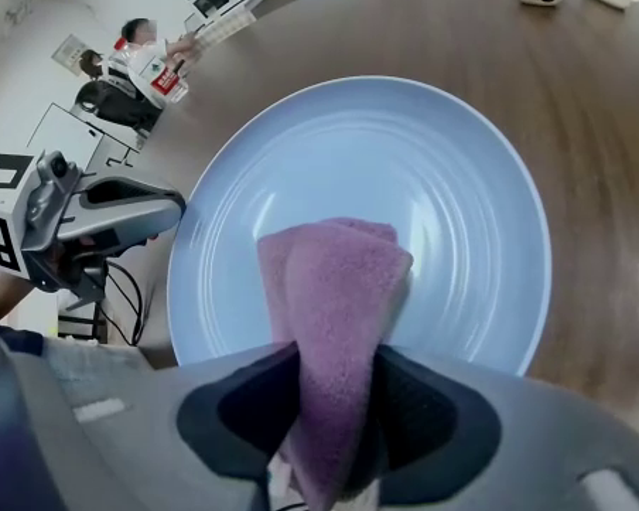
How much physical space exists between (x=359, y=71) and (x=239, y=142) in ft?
0.47

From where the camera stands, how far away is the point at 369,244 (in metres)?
0.10

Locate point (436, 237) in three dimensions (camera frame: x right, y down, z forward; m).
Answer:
(0.065, -0.010, 0.109)

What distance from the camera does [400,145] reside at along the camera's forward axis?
0.416 ft

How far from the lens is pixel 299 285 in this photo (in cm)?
10.2

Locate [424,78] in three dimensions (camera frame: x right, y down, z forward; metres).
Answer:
(0.090, -0.153, 0.139)

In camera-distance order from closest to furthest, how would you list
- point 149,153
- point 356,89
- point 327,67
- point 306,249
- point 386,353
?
point 386,353, point 306,249, point 356,89, point 327,67, point 149,153

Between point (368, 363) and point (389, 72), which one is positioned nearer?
point (368, 363)

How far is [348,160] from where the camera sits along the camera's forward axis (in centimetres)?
14.7

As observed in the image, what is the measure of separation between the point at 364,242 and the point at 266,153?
5.27 inches

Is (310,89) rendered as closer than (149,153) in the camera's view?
Yes

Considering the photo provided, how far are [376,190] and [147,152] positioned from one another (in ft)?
2.05

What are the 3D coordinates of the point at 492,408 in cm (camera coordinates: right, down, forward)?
(4.2, 3.9, 3.8)

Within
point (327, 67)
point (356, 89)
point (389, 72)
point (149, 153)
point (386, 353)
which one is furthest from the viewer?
point (149, 153)

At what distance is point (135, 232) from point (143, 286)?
6.68 inches

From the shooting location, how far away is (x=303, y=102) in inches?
5.88

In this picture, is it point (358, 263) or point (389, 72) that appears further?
point (389, 72)

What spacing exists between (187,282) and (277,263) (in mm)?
116

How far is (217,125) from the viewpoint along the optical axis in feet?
0.91

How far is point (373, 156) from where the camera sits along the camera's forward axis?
0.451 ft

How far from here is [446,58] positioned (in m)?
0.13

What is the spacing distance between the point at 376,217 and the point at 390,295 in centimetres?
5.4

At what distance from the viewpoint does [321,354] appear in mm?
88
